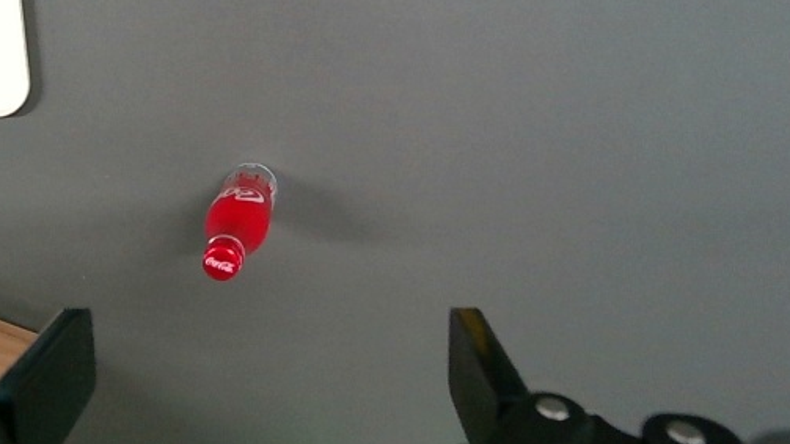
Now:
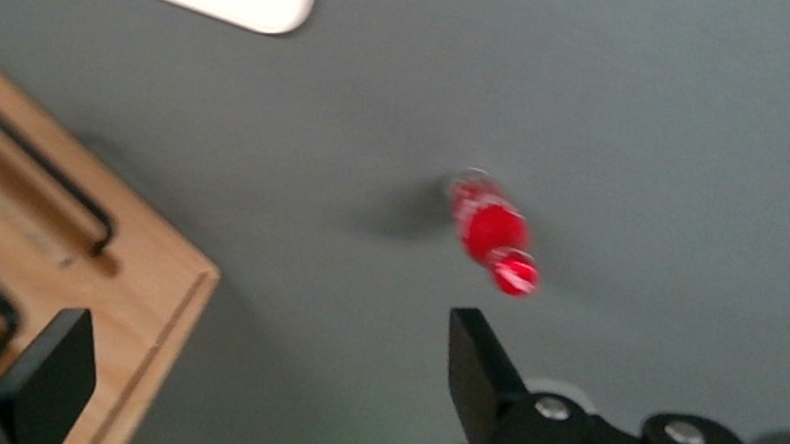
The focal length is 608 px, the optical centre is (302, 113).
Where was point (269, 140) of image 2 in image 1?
[53, 209]
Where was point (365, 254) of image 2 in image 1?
[183, 279]
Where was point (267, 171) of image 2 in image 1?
[64, 237]
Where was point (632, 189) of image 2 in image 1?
[389, 127]
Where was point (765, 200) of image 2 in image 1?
[510, 90]
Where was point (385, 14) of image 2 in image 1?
[102, 58]
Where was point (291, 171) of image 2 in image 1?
[85, 229]
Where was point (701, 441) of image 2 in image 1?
on the gripper
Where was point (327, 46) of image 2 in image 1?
[65, 106]
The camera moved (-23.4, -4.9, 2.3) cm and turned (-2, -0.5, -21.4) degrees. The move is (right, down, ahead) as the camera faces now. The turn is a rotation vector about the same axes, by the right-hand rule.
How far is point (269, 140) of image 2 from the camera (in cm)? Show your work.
Same point in image 1: (53, 209)
Lens distortion: small
Corrected for the turn = (53, 209) rotated by (2, 0.5, 21.4) degrees = (46, 92)
Parallax in x = 46 − 269 = -223 px
Pixels from centre = 46 − 302 = -256 px
Depth = (focal length × move right − pixels from centre × move ahead) / parallax = (608 × (-23.4) − (-256) × 2.3) / (-223) = (-14227.2 − (-588.8)) / (-223) = -13638.4 / (-223) = 61.2 cm
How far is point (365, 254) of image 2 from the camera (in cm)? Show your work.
Same point in image 1: (183, 279)
Lens distortion: small
Corrected for the turn = (183, 279) rotated by (2, 0.5, 21.4) degrees = (141, 203)
Parallax in x = 141 − 365 = -224 px
Pixels from centre = 141 − 302 = -161 px
Depth = (focal length × move right − pixels from centre × move ahead) / parallax = (608 × (-23.4) − (-161) × 2.3) / (-224) = (-14227.2 − (-370.3)) / (-224) = -13856.9 / (-224) = 61.9 cm
